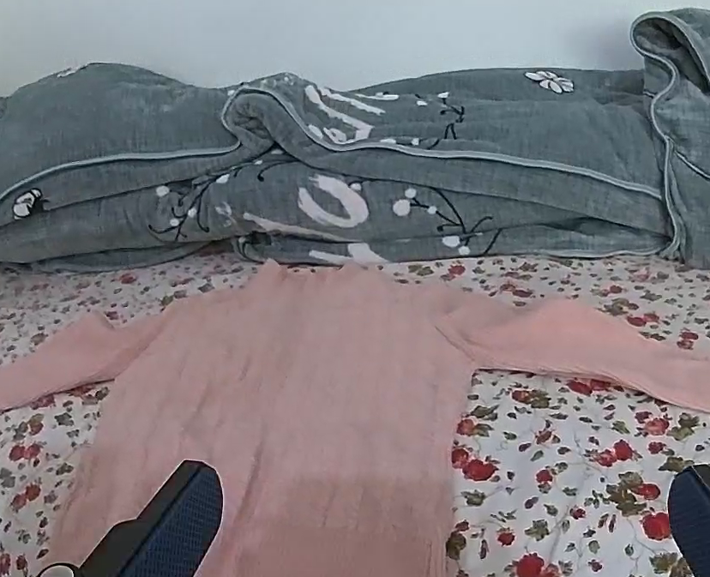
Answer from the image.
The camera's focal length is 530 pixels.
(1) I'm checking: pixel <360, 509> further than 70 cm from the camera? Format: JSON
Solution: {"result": false}
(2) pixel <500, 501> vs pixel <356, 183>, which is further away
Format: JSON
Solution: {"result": "pixel <356, 183>"}
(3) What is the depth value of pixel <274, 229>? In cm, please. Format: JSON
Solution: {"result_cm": 73.6}
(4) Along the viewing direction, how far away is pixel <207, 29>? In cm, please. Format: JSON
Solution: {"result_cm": 96.8}
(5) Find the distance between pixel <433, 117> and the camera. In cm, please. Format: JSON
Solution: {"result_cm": 75.7}
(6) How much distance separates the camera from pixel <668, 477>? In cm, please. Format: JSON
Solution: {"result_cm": 31.6}
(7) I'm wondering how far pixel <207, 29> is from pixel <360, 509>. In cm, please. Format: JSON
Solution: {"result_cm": 97.6}
